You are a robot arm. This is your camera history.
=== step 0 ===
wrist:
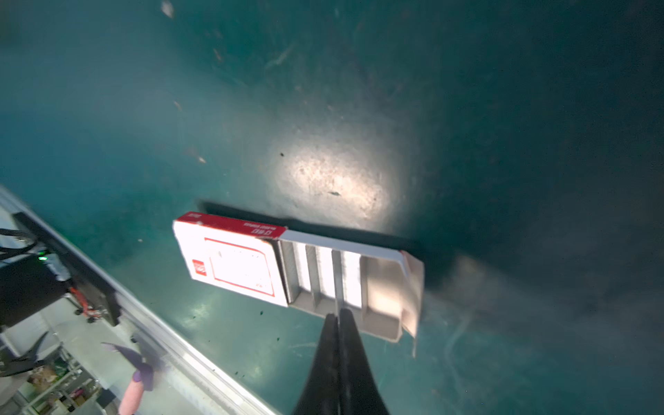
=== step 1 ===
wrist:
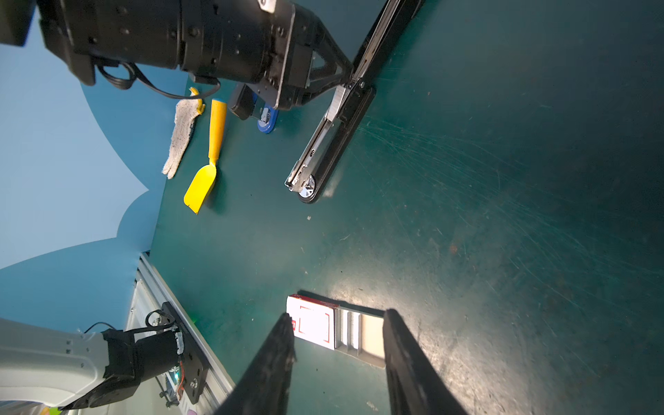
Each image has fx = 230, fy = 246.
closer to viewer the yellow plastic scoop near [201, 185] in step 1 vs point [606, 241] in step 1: point [606, 241] in step 1
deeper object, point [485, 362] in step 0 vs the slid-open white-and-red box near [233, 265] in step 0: the slid-open white-and-red box near [233, 265] in step 0
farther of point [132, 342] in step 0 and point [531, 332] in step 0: point [132, 342] in step 0
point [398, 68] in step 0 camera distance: 7.1 cm
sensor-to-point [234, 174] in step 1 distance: 41.0 cm
